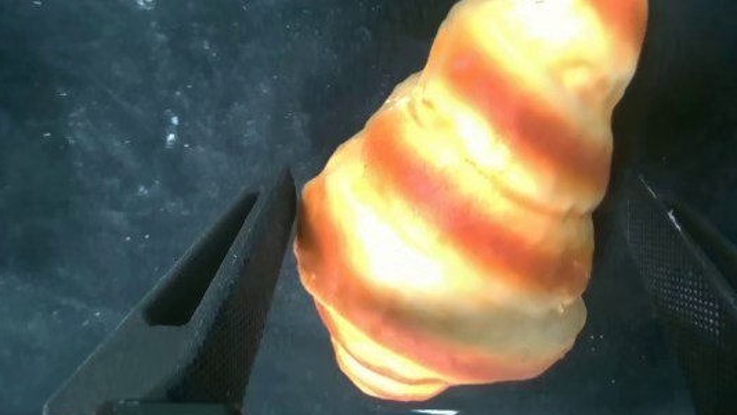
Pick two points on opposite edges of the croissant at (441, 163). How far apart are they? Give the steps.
True size ≈ 6.2 cm
Endpoints: (344, 143), (603, 197)
Apparent size = √((603 - 344)² + (197 - 143)²) = 265 px
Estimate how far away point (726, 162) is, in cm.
12.4
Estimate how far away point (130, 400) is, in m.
0.065
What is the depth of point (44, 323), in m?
0.180
